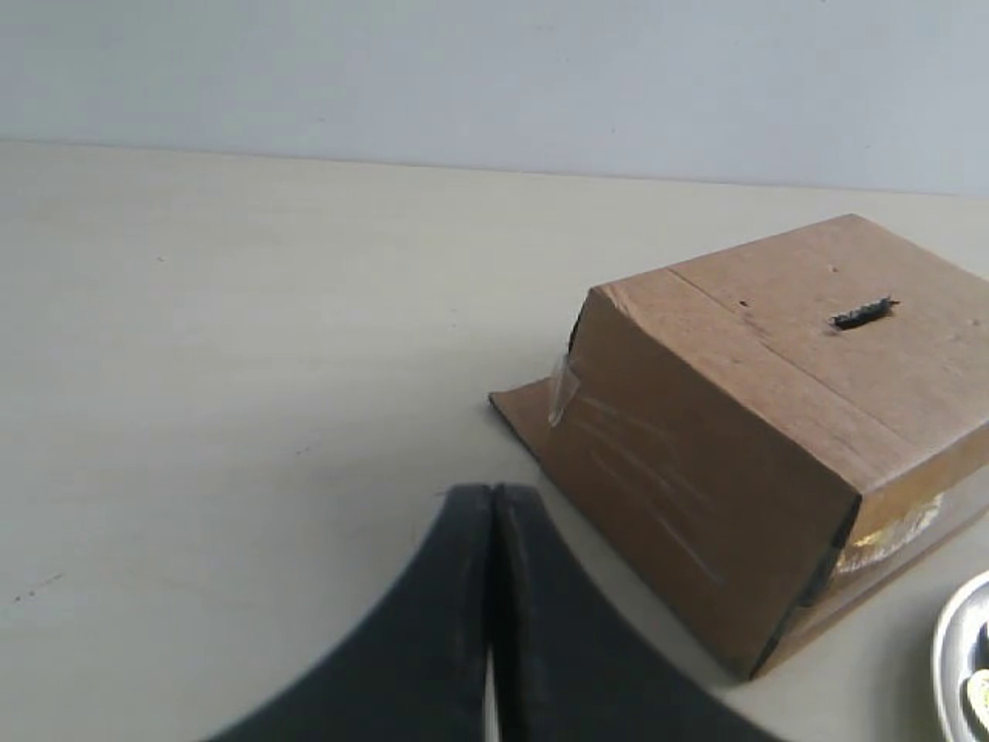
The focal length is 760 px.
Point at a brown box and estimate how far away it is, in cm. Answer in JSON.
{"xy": [770, 456], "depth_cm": 25.4}
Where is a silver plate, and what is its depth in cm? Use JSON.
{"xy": [960, 653], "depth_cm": 31.0}
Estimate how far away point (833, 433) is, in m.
0.252
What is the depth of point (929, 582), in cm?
34.5
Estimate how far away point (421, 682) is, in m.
0.066
